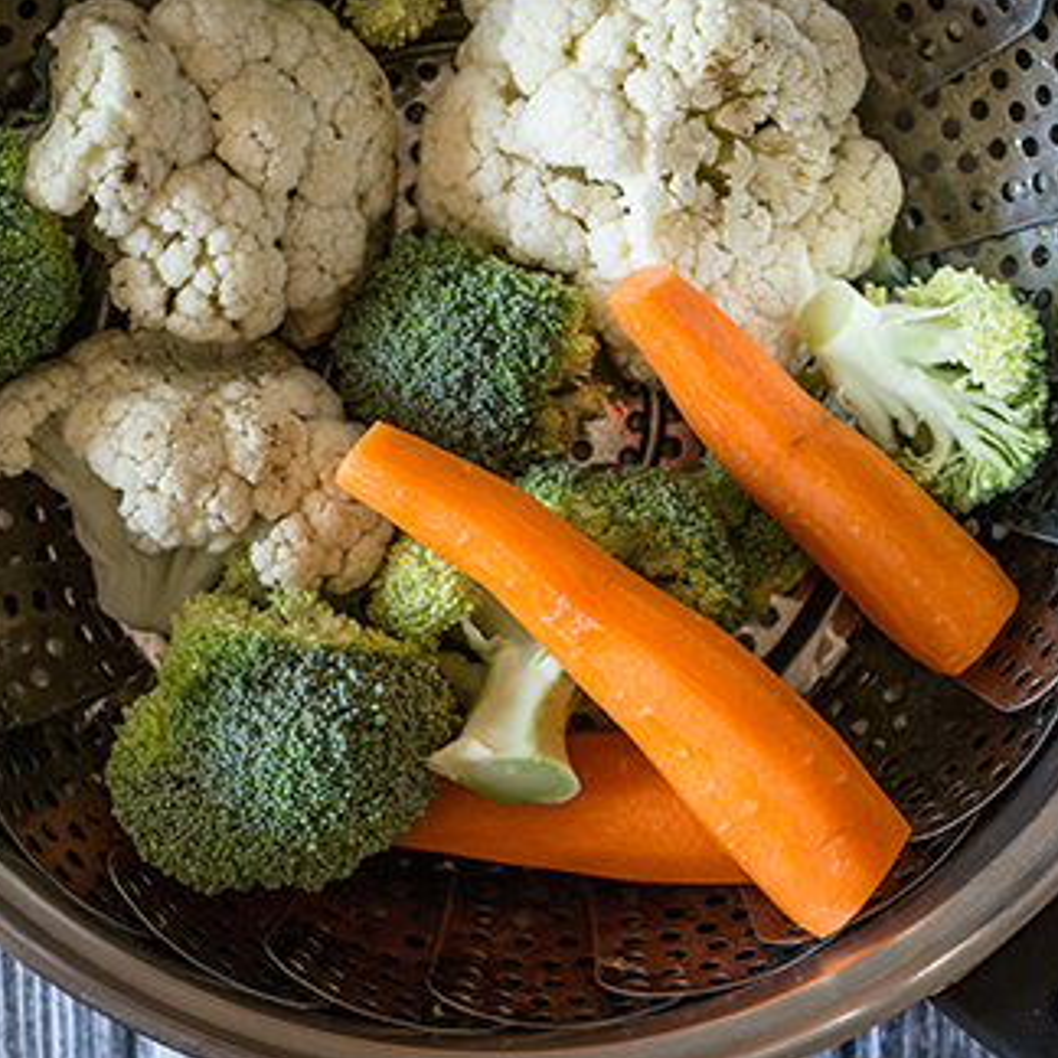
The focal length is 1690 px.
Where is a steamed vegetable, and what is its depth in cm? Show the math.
Pixel: (654, 680)
Endpoints: (367, 432), (876, 876)
Apparent span = √((876 − 367)² + (876 − 432)²) = 675 px
True span ≈ 11.7 cm
Depth = focal length × true span / apparent span = 1690 × 11.7 / 675 = 29.3 cm
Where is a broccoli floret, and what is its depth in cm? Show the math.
Pixel: (275, 742)
Endpoints: (115, 811), (442, 677)
Apparent span = √((442 − 115)² + (811 − 677)²) = 353 px
True span ≈ 6.1 cm
Depth = focal length × true span / apparent span = 1690 × 6.1 / 353 = 29.2 cm
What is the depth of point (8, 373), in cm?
30.2
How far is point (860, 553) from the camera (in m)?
0.309
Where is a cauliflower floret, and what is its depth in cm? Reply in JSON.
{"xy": [187, 462], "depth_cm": 29.5}
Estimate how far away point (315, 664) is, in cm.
29.0
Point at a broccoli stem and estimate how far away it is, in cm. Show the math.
Pixel: (514, 720)
Endpoints: (501, 605), (517, 801)
Apparent span = √((517 − 501)² + (801 − 605)²) = 197 px
True span ≈ 3.5 cm
Depth = focal length × true span / apparent span = 1690 × 3.5 / 197 = 30.0 cm
